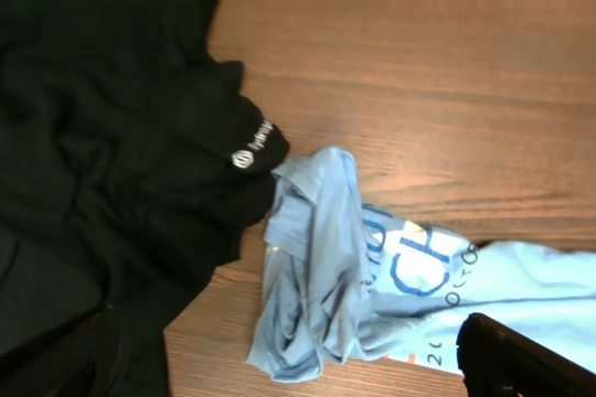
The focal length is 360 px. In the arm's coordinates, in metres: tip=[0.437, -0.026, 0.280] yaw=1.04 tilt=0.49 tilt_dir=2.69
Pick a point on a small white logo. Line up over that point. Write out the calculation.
Small white logo: at (256, 145)
Where the gripper would land: (300, 242)
Offset right in the image ≈ -0.044 m
Offset up in the image ≈ 0.095 m
Image right, in the arm's axes = (cos(yaw), sin(yaw)) = (cos(1.04), sin(1.04)) = (0.506, 0.862)
Image up, in the arm's axes = (-sin(yaw), cos(yaw)) = (-0.862, 0.506)
Move = offset right · image right + offset up · image up = -0.044 · (0.506, 0.862) + 0.095 · (-0.862, 0.506) = (-0.104, 0.010) m
New position = tip + move = (0.437, -0.026) + (-0.104, 0.010) = (0.333, -0.016) m
Distance to move = √((-0.104)² + 0.010²) = 0.104 m
Lined up before the move (within 0.02 m)? 0.104 ≥ 0.02, so no
